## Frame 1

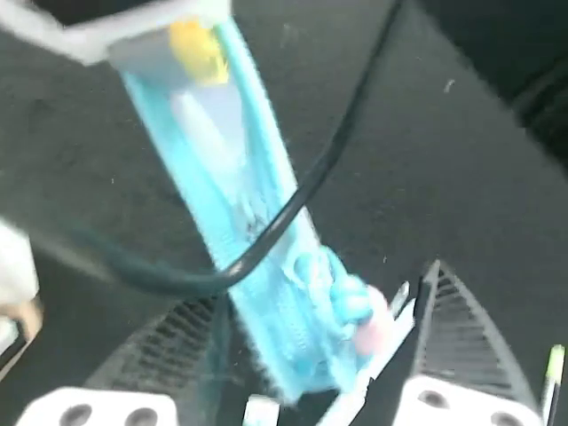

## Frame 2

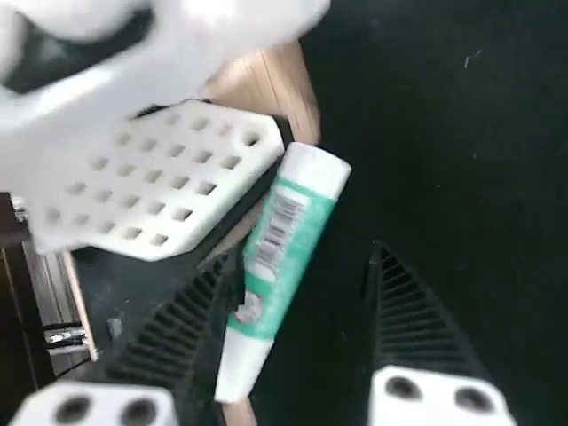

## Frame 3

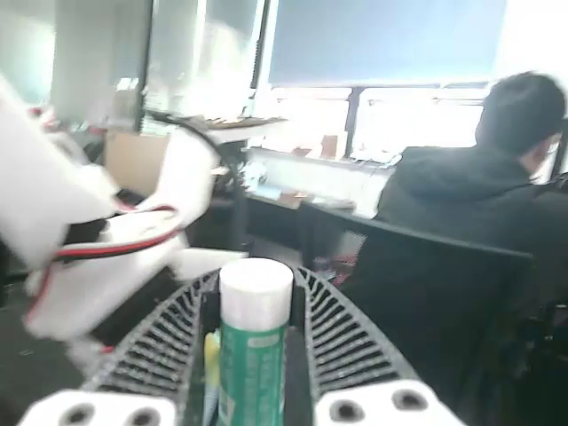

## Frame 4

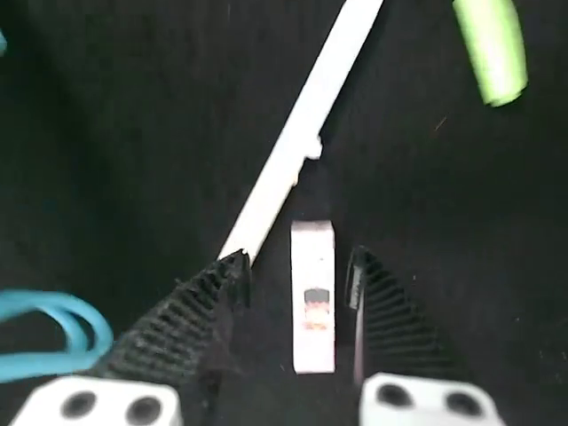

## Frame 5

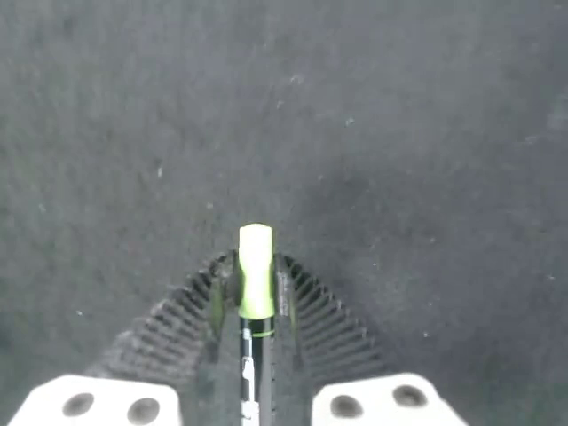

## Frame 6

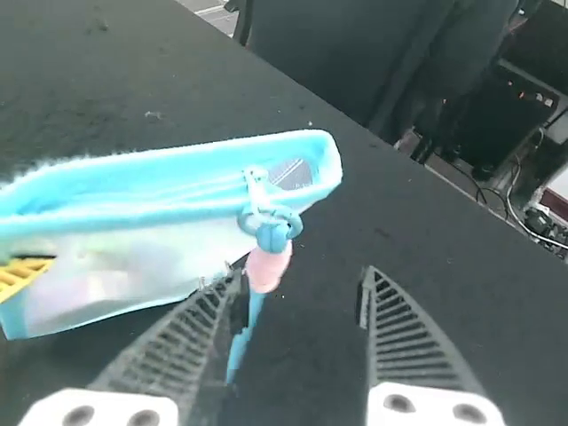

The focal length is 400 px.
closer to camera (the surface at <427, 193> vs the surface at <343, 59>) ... the surface at <427, 193>
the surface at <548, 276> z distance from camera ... 417 millimetres
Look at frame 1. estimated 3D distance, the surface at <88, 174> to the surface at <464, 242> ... 313 millimetres
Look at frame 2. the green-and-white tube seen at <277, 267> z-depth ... 129 millimetres
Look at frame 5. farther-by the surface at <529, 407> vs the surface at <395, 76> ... 28 millimetres
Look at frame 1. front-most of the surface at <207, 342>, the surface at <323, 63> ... the surface at <207, 342>
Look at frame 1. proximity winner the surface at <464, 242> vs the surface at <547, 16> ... the surface at <464, 242>
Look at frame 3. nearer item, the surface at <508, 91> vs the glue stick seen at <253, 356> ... the glue stick seen at <253, 356>
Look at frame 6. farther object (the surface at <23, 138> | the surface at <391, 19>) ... the surface at <391, 19>
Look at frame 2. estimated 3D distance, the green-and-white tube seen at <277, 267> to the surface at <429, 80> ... 82 millimetres
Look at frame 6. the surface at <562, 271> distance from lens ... 425 millimetres
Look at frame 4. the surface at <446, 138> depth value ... 155 millimetres
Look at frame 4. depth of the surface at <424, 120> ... 154 millimetres
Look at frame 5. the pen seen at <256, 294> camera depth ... 122 millimetres
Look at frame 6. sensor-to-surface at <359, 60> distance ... 716 millimetres
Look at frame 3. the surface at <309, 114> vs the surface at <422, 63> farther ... the surface at <309, 114>
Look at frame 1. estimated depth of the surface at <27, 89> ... 317 millimetres
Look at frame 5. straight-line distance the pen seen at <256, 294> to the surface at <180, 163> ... 60 millimetres
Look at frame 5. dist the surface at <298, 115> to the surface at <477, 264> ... 91 millimetres
